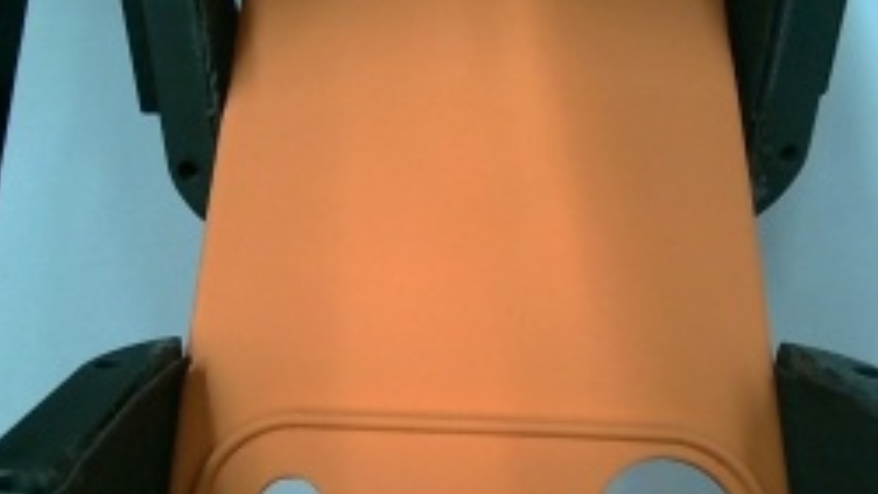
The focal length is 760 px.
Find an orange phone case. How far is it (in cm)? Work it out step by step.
Pixel: (484, 334)
Edge pixels: (194, 325), (764, 325)
Size in pixels = 764 - 194 = 570 px
Physical size ≈ 6.5 cm
Depth = focal length × physical size / size in pixels = 760 × 6.5 / 570 = 8.7 cm
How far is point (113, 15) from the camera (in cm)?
21.0
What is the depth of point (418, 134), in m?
0.094
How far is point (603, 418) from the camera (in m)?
0.082
